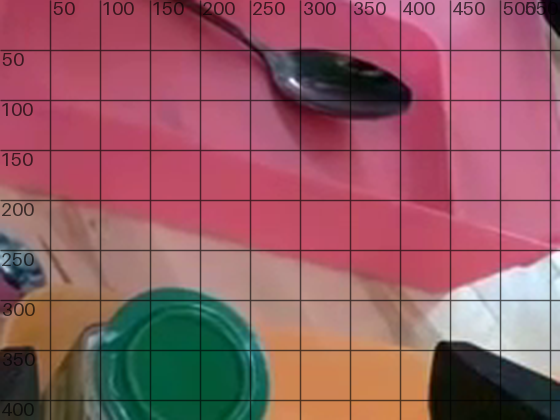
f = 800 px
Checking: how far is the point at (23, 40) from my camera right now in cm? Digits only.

35.1

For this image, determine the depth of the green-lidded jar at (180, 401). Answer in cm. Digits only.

18.4

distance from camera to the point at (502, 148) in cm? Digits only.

39.5

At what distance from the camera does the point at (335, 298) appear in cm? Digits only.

35.6

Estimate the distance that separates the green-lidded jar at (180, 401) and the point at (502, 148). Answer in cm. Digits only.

25.6

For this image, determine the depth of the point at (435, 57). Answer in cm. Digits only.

46.4

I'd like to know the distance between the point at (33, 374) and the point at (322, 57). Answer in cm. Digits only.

32.4

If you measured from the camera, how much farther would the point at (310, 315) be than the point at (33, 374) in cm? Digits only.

24.8

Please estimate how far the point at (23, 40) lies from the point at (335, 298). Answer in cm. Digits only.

18.0

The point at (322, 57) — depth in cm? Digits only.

40.2

